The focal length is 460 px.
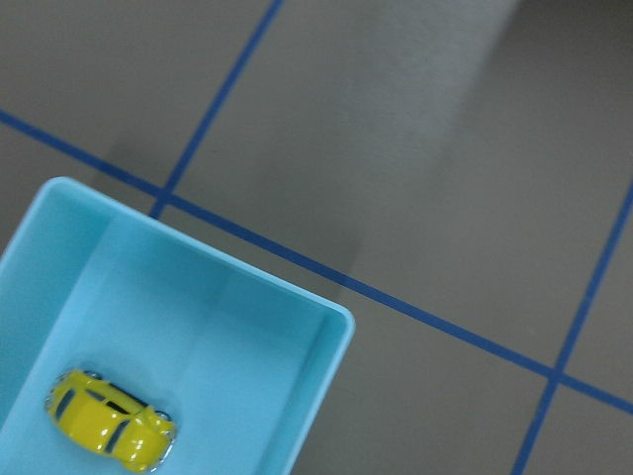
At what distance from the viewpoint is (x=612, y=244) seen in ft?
1.426

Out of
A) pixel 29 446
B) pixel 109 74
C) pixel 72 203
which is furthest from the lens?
pixel 109 74

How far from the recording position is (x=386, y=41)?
1.469 ft

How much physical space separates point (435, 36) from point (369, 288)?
25.6cm

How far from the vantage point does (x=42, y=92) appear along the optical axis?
434 millimetres

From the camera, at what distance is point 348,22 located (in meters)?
0.449

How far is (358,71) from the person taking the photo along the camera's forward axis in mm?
443

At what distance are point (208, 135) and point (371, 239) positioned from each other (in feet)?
0.600

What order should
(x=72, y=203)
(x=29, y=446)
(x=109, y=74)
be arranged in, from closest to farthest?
(x=72, y=203)
(x=29, y=446)
(x=109, y=74)

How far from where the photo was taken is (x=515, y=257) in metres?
0.430

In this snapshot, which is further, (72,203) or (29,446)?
(29,446)

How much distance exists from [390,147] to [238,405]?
273 mm

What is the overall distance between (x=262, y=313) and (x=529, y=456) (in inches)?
10.79

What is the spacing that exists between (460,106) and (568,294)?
0.672ft

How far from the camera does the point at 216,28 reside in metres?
0.445

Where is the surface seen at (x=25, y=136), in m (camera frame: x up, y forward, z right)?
(0.094, 0.428, -0.271)

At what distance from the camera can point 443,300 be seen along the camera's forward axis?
0.423 metres

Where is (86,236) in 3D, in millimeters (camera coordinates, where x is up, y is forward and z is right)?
(1, 392, -196)

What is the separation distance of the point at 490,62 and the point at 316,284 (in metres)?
0.275

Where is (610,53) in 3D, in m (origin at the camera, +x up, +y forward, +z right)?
(0.183, 0.455, 0.295)

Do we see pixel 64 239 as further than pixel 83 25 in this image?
No

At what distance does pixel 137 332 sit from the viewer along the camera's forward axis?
1.343 ft

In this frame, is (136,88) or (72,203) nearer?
(72,203)
